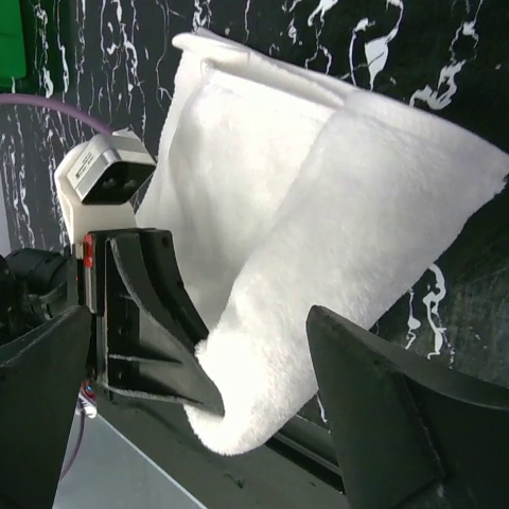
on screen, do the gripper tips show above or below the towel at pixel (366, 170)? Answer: Below
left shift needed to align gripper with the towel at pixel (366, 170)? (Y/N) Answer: N
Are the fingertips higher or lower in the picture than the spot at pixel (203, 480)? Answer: Higher
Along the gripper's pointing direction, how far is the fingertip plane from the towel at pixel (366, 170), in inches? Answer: Approximately 2.7 inches
